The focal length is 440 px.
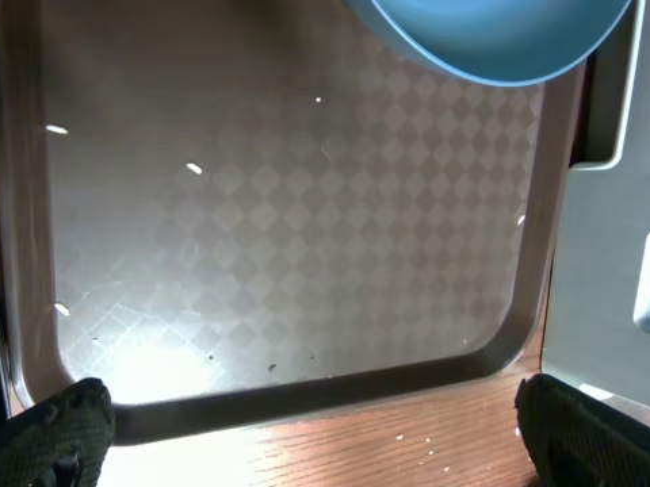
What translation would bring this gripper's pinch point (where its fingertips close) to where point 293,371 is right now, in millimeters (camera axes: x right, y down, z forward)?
(-14, 36, 145)

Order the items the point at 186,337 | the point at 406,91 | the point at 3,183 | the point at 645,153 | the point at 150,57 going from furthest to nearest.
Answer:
the point at 645,153, the point at 406,91, the point at 186,337, the point at 150,57, the point at 3,183

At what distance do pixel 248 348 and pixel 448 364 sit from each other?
0.448ft

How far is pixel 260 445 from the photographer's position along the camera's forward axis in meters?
0.244

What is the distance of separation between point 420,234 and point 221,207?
11.7 centimetres

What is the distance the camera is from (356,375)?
0.851 feet

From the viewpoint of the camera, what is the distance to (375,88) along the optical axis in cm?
22.7

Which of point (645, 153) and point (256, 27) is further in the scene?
point (645, 153)

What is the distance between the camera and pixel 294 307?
0.232 metres

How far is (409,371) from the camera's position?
0.897 ft

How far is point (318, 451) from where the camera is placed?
263mm

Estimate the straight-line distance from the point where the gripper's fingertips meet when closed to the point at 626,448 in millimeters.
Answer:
57

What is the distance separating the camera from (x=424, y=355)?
279mm

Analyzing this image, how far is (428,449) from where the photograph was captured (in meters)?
0.304

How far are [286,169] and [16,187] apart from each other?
11.2 cm

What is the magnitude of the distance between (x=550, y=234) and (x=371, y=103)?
6.13 inches

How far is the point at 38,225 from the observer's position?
0.560 feet

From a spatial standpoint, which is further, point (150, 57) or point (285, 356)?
point (285, 356)

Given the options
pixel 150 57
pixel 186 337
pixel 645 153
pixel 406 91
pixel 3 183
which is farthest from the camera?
pixel 645 153

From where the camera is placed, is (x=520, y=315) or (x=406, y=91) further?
(x=520, y=315)

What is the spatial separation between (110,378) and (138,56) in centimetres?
14.2

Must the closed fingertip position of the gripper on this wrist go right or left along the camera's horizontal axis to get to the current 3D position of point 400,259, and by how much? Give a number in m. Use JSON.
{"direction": "right", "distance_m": 0.047}

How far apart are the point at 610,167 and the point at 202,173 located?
0.255m

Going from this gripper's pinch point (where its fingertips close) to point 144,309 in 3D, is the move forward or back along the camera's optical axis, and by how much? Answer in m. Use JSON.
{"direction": "forward", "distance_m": 0.103}

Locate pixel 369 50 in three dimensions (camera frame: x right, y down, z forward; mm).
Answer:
(22, -97, 221)

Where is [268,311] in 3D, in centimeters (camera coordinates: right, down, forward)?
(-2.9, 3.5, 22.6)

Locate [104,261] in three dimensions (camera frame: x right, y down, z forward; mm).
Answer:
(-95, 8, 187)
